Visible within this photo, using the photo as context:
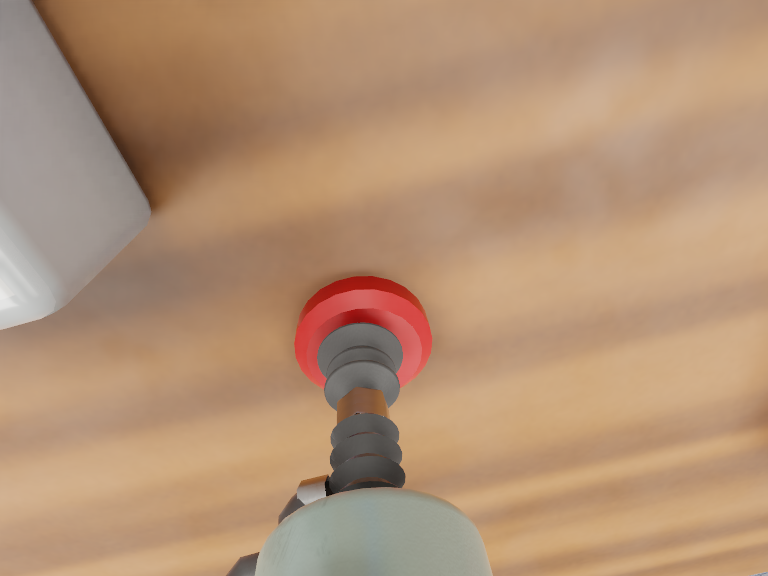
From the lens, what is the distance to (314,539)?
0.200ft

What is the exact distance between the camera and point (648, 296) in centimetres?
14.4

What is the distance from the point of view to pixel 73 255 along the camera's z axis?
0.079m

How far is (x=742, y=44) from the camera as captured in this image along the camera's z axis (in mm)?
106

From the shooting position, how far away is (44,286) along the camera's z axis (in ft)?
0.236

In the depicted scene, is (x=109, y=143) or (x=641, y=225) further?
(x=641, y=225)

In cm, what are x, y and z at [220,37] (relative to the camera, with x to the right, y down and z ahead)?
(-3.7, -5.7, 9.6)

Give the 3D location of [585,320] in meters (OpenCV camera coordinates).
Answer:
(0.070, 0.011, 0.147)

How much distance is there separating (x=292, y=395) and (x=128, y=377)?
5.5 centimetres

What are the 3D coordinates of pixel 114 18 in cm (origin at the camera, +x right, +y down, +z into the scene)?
(-5.9, -5.9, 9.2)

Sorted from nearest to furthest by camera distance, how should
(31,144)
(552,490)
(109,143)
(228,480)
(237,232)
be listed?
(31,144) < (109,143) < (237,232) < (228,480) < (552,490)

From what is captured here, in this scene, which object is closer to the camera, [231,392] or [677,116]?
[677,116]

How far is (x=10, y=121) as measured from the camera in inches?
2.86

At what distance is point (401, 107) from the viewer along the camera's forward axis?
4.20 inches

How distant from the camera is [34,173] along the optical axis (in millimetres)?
75

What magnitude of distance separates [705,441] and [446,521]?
0.186 meters

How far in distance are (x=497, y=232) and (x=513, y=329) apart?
38 mm

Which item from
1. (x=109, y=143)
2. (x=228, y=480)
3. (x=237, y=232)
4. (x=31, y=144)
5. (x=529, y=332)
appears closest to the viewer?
(x=31, y=144)

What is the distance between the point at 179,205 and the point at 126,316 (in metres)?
0.043

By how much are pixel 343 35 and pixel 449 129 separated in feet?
0.111

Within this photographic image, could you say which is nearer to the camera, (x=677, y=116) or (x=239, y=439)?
(x=677, y=116)

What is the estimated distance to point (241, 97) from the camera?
0.335 feet

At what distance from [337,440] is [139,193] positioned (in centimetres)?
7.8
